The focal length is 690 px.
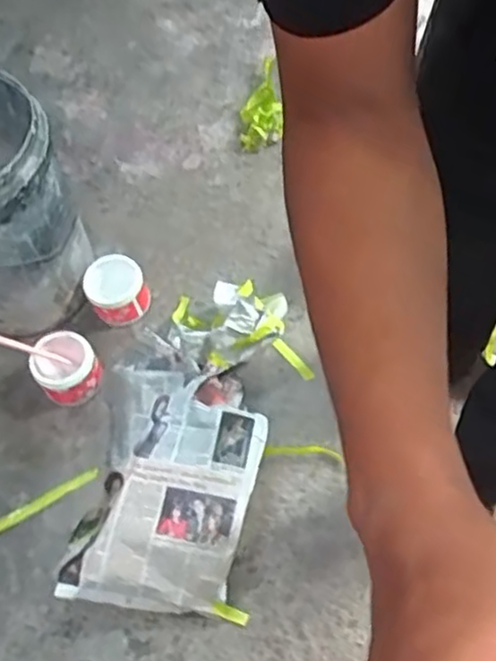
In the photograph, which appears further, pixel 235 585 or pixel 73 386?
pixel 73 386

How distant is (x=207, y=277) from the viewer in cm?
138.7

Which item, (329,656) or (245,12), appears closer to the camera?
(329,656)

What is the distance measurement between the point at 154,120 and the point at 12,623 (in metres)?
1.081

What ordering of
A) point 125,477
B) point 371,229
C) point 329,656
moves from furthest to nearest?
point 125,477 → point 329,656 → point 371,229

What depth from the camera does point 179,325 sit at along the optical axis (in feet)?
4.159

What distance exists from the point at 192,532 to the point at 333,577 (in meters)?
0.234

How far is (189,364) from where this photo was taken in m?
1.168

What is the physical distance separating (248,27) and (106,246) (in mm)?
697

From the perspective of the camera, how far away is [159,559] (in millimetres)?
1013

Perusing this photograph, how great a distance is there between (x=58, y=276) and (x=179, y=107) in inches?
21.87

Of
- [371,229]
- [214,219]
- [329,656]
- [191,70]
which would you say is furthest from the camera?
[191,70]

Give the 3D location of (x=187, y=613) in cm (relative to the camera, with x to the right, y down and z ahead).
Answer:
(-9.3, 43.6, 103.9)

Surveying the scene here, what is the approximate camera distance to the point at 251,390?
1.227 metres

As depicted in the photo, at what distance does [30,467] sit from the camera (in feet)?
3.906

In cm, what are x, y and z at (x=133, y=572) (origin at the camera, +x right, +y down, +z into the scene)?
(-16.9, 36.0, 101.0)

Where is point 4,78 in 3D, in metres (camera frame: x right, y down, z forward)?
(-0.383, -0.395, 1.135)

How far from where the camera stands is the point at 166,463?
1.078 metres

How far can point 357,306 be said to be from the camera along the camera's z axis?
0.321m

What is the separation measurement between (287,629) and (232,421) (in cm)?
32.6

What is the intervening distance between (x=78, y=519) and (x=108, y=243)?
556mm

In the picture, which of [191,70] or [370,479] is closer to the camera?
[370,479]

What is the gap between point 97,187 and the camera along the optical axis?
1523 millimetres
